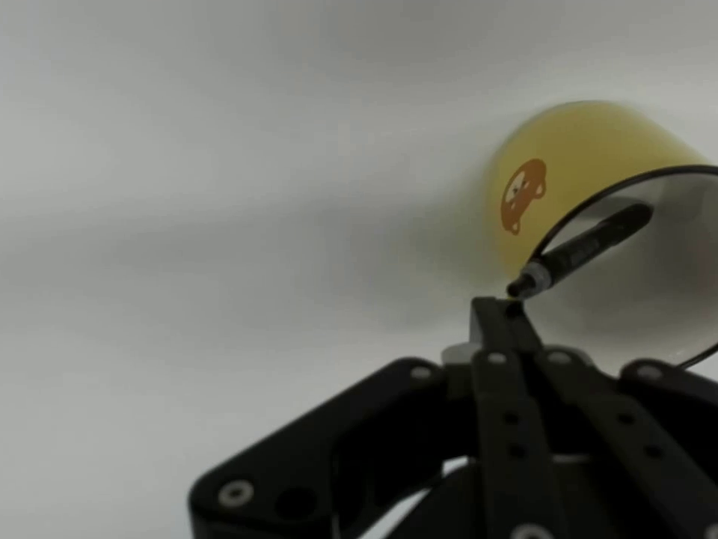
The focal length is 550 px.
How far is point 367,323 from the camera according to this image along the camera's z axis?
310 mm

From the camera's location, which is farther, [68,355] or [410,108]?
[68,355]

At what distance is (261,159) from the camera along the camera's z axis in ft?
0.821

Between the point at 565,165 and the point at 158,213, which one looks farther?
the point at 158,213

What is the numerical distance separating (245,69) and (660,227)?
0.193 m

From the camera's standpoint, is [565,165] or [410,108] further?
[410,108]

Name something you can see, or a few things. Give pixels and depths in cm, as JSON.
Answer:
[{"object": "yellow cup", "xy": [592, 158], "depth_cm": 18.6}, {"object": "dark pen", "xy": [585, 249], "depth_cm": 19.4}]

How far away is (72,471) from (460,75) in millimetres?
352

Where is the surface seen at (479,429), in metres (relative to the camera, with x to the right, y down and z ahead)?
(0.021, 0.028, 0.093)

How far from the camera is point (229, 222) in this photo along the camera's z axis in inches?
10.61

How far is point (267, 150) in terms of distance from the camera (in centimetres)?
24.8

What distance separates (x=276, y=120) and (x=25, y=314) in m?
0.175

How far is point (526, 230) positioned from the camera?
0.636 ft

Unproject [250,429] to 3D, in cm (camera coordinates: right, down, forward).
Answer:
(-6.9, 10.3, 36.1)

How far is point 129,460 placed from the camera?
0.376 metres

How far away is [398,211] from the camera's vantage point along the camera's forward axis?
0.874 feet

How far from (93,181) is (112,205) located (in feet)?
0.043

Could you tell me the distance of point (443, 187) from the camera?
25.9cm
